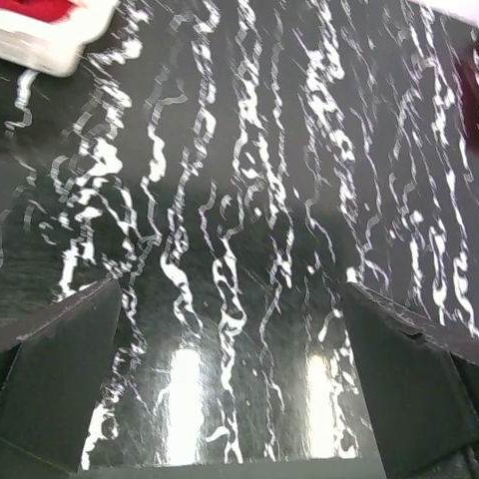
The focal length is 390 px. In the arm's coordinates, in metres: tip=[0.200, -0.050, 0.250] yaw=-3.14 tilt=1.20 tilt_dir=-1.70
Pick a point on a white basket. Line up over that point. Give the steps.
White basket: at (11, 40)
Where the gripper would land: (149, 337)
Gap right in the picture ≈ -0.152 m
Gap up in the picture ≈ 0.251 m
Picture right, in the arm's axes = (cos(yaw), sin(yaw)) = (cos(-3.14), sin(-3.14)) = (-1.000, -0.002)
Picture up, in the arm's axes = (-sin(yaw), cos(yaw)) = (0.002, -1.000)
Move = gap right × picture right + gap up × picture up = -0.152 × (-1.000, -0.002) + 0.251 × (0.002, -1.000) = (0.153, -0.251) m
Target = tip + move = (0.200, -0.050) + (0.153, -0.251) = (0.353, -0.301) m
Length of the move = √(0.153² + (-0.251)²) = 0.294 m
Lined up before moving (within 0.02 m)? 0.294 ≥ 0.02, so no
